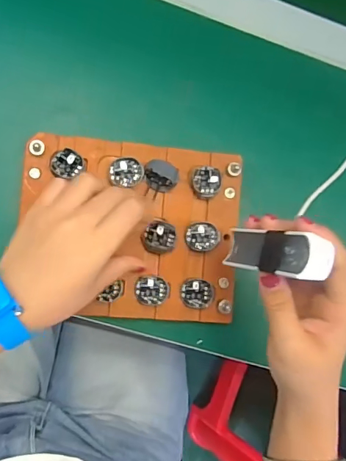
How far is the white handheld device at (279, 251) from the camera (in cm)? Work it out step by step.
Edges: (232, 241), (334, 262)
True size ~ 6.6 cm
Size in the image = sqrt((334 - 232)**2 + (262 - 241)**2) = 104 px
Focal length ~ 440 px
Depth = focal length * true size / size in the image = 440 * 6.6 / 104 = 27.9 cm
